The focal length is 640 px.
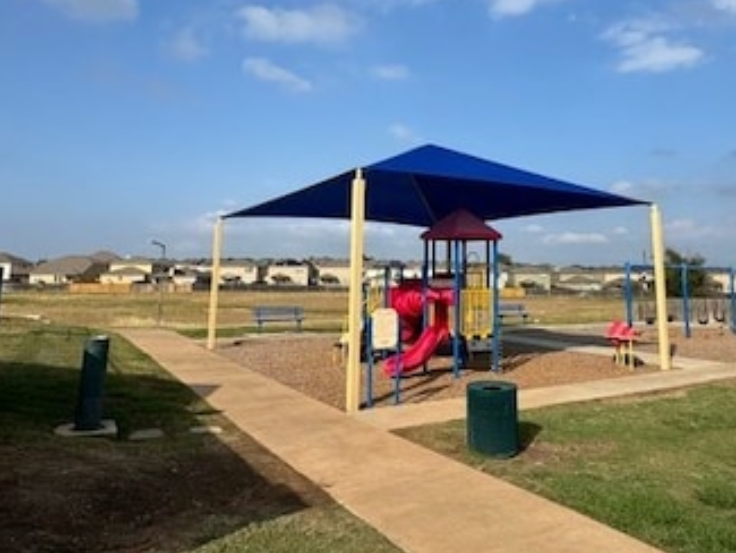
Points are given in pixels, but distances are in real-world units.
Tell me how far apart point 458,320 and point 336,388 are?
2939mm

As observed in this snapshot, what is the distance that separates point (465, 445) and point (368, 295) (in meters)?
6.27

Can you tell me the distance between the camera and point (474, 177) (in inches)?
473

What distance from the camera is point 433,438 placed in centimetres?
874

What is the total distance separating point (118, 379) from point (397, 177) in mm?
6723

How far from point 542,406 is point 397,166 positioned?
15.8 feet

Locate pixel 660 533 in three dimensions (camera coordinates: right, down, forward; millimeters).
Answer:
(2422, 2083, 5320)

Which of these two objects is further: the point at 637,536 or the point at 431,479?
the point at 431,479

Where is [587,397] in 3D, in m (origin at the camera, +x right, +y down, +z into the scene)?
(3.84, 2.06, 11.05)

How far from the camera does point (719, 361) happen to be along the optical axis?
15480mm

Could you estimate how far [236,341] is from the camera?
21.6 meters

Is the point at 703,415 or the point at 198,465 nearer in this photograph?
the point at 198,465

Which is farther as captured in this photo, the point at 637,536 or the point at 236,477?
the point at 236,477

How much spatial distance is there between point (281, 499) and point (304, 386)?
20.7 feet

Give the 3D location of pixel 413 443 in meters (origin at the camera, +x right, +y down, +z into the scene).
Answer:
(0.65, 2.07, 8.54)

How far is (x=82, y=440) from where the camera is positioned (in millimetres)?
8726

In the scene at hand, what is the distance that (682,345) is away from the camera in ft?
63.3

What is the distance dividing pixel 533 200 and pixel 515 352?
4.35m

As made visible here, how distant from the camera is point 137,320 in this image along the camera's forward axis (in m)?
31.6

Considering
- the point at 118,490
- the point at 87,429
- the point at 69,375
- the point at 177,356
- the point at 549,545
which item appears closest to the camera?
the point at 549,545

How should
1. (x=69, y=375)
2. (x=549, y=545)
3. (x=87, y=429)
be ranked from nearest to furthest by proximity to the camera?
(x=549, y=545) → (x=87, y=429) → (x=69, y=375)

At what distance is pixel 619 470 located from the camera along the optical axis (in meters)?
7.13

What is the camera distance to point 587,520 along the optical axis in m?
5.71
